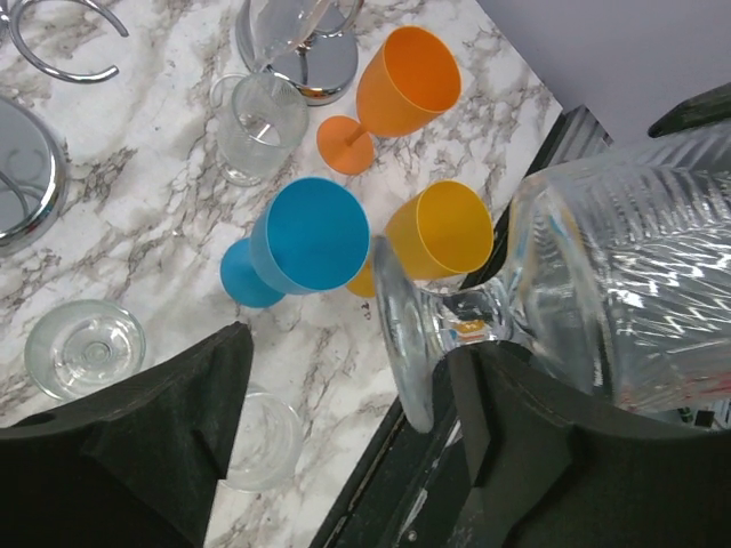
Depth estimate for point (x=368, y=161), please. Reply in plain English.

I'd say 55.1 centimeters.

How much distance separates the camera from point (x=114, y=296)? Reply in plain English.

It's 40.1 centimeters away.

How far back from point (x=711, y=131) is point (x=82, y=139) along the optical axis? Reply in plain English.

Looks like 29.5 centimeters.

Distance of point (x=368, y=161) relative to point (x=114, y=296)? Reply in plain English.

About 31.7 centimeters.

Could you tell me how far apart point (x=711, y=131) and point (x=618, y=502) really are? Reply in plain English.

Best guess: 10.4 centimeters.

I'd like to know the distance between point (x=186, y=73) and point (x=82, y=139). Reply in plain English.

It's about 12.7 centimeters.

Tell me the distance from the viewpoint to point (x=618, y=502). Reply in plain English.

The depth is 5.6 centimeters.

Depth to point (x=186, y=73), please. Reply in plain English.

Point (x=186, y=73) sits about 46.5 centimeters away.

